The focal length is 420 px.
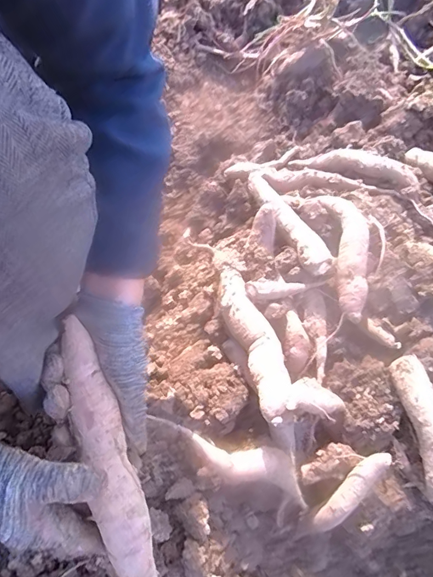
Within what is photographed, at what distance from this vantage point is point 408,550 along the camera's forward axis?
22.91 inches

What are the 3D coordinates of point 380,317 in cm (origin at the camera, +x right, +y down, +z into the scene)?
(19.7, 3.4, 52.3)

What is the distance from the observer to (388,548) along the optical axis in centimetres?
56.3

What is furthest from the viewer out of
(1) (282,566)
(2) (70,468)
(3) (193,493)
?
(1) (282,566)

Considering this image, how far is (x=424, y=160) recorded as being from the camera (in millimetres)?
683

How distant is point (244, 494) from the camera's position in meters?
0.502

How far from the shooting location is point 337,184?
642 millimetres

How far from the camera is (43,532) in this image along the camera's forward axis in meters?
0.312

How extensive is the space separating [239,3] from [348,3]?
0.944ft

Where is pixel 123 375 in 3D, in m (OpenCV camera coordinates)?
(-0.078, 0.072, 0.352)

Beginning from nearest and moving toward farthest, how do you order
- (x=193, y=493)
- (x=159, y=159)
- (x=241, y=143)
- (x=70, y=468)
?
(x=70, y=468)
(x=159, y=159)
(x=193, y=493)
(x=241, y=143)

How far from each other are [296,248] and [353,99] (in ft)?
1.314

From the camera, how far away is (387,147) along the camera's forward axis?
0.715 metres

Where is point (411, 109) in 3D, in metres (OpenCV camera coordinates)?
(0.326, -0.301, 0.712)

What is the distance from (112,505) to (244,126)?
736mm

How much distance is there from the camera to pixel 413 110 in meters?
0.713

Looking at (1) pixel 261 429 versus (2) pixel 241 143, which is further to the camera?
(2) pixel 241 143

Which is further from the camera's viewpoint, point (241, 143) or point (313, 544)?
point (241, 143)

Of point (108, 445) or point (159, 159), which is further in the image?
point (159, 159)

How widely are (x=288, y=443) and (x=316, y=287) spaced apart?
189 mm

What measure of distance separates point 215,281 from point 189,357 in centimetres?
11.3

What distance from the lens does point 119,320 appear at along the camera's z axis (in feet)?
1.174

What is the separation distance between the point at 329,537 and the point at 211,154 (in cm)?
61.7
